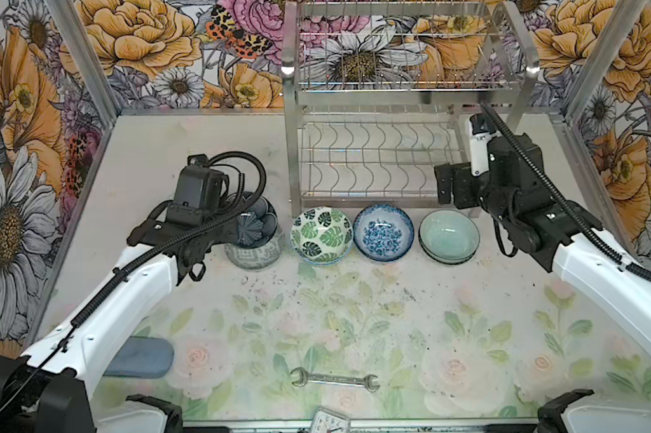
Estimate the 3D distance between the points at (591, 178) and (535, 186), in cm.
66.6
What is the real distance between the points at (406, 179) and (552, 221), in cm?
48.0
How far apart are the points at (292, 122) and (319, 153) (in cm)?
28.8
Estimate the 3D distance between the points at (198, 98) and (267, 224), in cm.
47.0
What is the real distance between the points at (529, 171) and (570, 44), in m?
0.673
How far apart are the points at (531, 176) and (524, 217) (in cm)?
5.4
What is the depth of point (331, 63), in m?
1.157
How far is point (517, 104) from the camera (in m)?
0.785
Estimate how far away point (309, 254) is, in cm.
94.4
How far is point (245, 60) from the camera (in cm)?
114.5
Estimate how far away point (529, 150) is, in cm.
60.3
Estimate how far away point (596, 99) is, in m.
1.190
